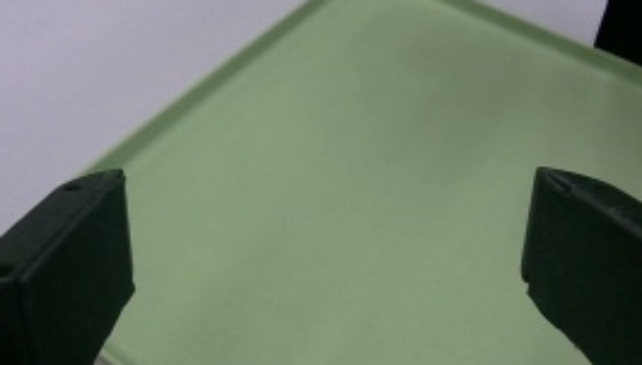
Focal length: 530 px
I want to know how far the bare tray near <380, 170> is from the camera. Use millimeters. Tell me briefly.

The distance between the lens and the bare tray near <380, 170> is 312 mm.

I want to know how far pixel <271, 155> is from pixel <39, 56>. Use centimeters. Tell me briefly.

The real-world distance between pixel <271, 155> and pixel <39, 56> is approximately 16.6 cm.

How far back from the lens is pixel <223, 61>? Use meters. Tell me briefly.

The range from the camera to pixel <223, 61> is 0.353 m.

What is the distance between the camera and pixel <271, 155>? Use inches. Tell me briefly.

The distance from the camera to pixel <271, 155> is 11.9 in.

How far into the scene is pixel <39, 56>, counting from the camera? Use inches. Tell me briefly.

Pixel <39, 56> lies at roughly 12.6 in from the camera.

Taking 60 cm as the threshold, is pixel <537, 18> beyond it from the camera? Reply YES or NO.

NO

